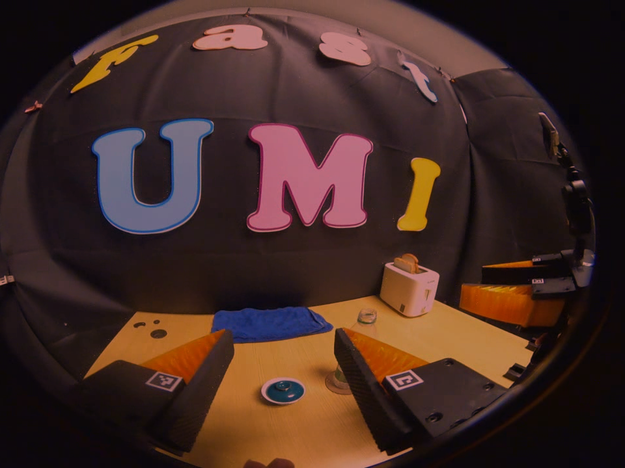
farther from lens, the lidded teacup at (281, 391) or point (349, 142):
Point (349, 142)
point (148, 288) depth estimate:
45.0 centimeters
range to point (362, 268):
69.1 centimeters
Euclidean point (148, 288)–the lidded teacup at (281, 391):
49.5 centimeters
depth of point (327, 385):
32.4 centimeters
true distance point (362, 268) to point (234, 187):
50.0 centimeters
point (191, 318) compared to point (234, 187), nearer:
Point (234, 187)
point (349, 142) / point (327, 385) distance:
69.9 centimeters
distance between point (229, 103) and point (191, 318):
74.1 centimeters
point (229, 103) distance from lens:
39.5 centimeters
